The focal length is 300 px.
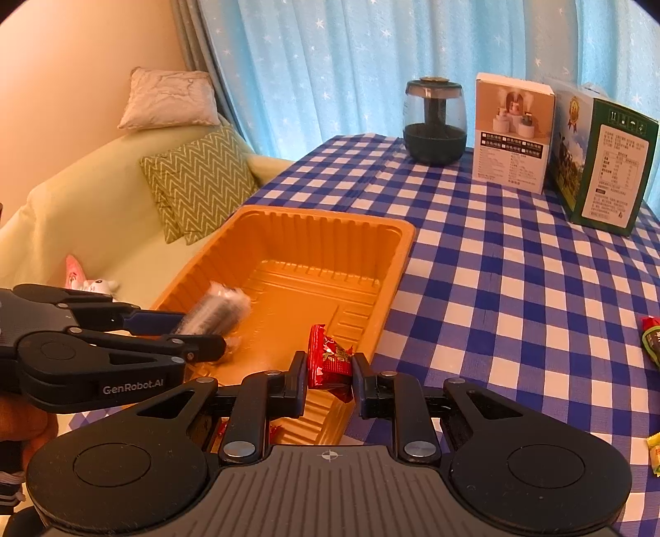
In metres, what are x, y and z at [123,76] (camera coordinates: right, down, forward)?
(-0.980, -0.994, 0.960)

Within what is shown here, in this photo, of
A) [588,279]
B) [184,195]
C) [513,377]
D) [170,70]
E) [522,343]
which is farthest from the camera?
[170,70]

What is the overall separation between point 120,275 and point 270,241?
3.310 ft

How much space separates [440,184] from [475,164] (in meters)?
0.081

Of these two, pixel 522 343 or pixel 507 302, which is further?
pixel 507 302

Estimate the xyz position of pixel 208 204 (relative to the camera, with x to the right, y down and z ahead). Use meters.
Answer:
(-0.466, -0.315, 1.106)

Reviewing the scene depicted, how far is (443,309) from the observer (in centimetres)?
30.4

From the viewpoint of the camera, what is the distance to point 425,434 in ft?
0.203

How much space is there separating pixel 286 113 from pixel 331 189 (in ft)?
2.778

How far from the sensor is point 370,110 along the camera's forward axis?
88.7 centimetres

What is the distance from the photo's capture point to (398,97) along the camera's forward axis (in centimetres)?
78.6

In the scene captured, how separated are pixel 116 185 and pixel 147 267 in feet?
1.206

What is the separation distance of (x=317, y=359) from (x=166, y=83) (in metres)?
1.476

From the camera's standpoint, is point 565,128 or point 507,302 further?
point 565,128

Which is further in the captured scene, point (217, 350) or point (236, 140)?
point (236, 140)

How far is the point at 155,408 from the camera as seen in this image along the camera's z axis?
0.070 m

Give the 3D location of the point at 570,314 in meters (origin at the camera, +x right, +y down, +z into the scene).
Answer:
(0.268, 0.031, 0.264)

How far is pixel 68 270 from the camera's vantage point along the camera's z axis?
35.35 inches

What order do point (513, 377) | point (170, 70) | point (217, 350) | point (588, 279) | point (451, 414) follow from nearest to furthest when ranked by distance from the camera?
point (451, 414)
point (217, 350)
point (513, 377)
point (588, 279)
point (170, 70)

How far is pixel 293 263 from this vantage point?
1.257ft

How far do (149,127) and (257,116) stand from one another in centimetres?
49.7

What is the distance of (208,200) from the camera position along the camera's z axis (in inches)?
43.35

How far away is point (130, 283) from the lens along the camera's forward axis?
994 millimetres
